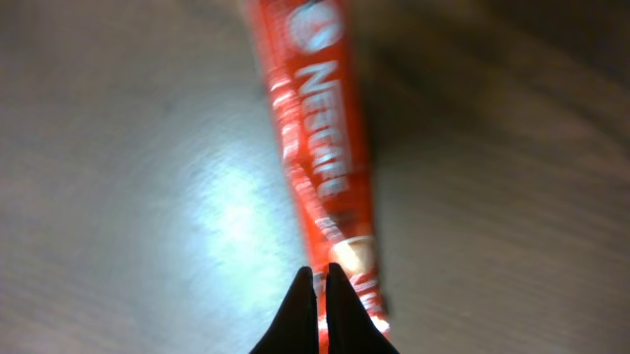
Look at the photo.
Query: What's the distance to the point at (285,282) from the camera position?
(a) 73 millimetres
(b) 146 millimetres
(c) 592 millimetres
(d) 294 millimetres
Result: b
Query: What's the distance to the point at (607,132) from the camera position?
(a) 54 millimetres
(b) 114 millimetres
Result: b
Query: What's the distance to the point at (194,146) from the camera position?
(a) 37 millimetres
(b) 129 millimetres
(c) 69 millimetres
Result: b
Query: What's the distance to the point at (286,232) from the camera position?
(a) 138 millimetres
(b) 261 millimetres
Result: a
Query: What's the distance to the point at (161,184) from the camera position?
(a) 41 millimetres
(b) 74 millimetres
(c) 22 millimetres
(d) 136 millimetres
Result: d
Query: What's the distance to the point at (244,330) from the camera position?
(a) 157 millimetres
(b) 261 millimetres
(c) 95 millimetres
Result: a
